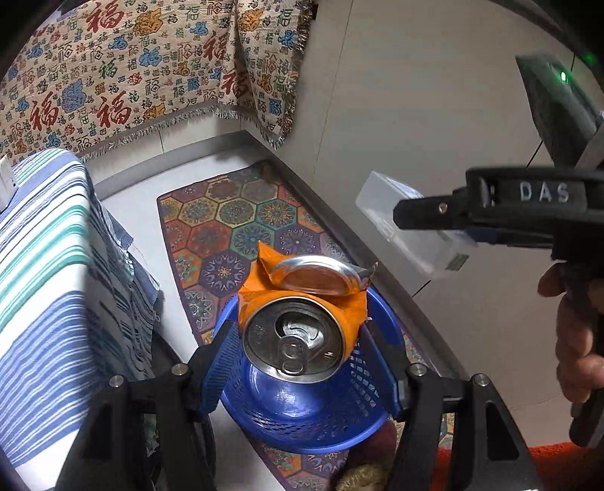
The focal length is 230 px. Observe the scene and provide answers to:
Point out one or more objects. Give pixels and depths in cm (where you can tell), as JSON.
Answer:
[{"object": "white wall", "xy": [415, 94], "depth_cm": 27.0}, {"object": "crushed orange drink can", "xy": [294, 340], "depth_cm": 10.4}, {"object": "clear box", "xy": [412, 244]}, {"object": "patterned blanket", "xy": [132, 67]}, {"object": "round blue plastic basket", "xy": [302, 419]}]

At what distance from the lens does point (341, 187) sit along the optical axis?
54.2cm

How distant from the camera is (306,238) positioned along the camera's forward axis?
26.69 inches

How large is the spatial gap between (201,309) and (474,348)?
630 mm

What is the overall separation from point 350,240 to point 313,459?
0.560 meters

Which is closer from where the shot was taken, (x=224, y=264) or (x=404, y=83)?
(x=404, y=83)

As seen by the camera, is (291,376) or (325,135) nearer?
(291,376)

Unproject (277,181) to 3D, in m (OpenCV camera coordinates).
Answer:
(-0.077, -0.292, 0.816)

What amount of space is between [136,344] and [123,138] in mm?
731

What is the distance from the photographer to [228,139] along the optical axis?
0.846 metres

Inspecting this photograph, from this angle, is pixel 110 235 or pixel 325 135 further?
pixel 325 135

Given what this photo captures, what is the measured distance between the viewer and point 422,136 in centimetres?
30.4

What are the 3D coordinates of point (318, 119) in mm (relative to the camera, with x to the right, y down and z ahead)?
(49, -345, 490)

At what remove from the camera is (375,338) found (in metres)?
0.096

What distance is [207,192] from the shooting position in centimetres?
74.0

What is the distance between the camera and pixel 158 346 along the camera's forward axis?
0.426 meters

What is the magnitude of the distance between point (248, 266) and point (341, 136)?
0.397 m

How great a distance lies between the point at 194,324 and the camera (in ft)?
1.608
